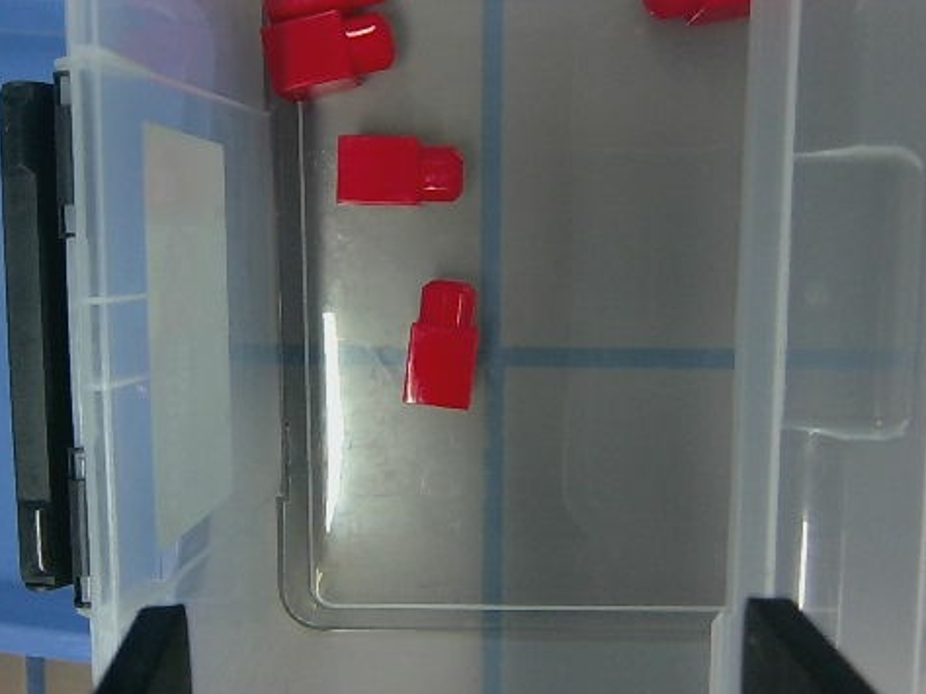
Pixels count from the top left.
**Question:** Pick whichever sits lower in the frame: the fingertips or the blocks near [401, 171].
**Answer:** the fingertips

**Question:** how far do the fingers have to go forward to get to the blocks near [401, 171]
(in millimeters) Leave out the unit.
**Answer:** 261

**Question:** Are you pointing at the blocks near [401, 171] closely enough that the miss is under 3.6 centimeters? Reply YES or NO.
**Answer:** NO

